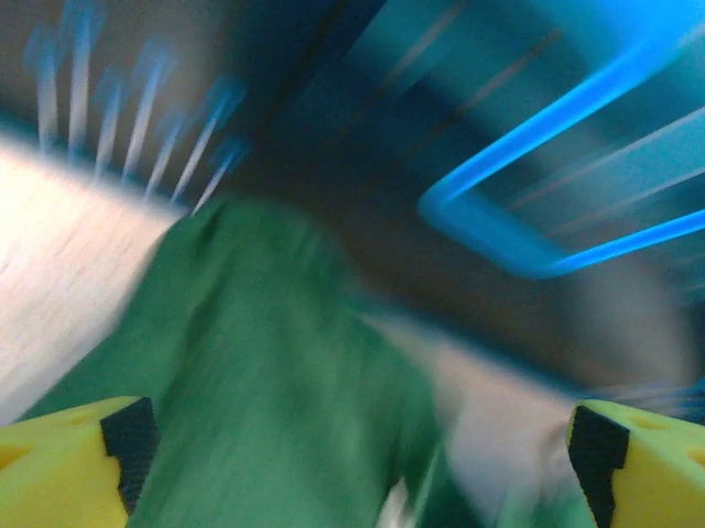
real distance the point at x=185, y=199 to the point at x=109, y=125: 7 cm
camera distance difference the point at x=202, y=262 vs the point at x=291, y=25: 13 cm
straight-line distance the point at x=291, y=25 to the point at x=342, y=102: 4 cm
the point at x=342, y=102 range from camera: 22 cm
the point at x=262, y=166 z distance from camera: 28 cm
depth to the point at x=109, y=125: 27 cm
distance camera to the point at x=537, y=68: 19 cm
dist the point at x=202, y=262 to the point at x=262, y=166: 9 cm
